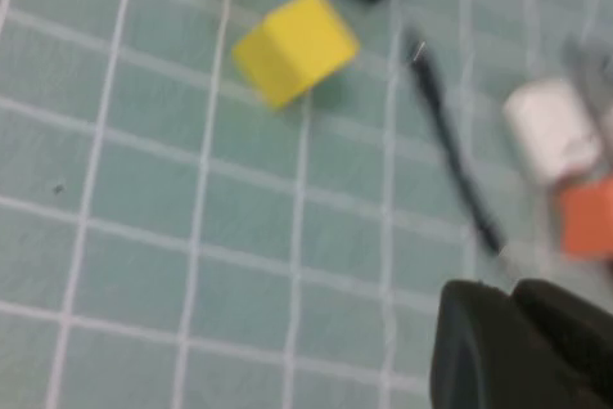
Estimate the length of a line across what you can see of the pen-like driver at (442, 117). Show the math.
True size ≈ 13.3 cm
Opposite edges: (408, 27), (495, 254)
Size in the image = √((495 − 408)² + (254 − 27)²) = 243 px
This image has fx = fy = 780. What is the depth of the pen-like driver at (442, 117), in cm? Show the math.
Distance from the camera = focal length × true size ÷ size in the image = 780 × 13.3 ÷ 243 = 42.7 cm
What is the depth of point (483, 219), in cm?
41.4
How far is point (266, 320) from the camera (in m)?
0.343
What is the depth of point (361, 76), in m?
0.410
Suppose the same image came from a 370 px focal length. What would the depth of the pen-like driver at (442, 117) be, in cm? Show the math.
Distance from the camera = focal length × true size ÷ size in the image = 370 × 13.3 ÷ 243 = 20.3 cm
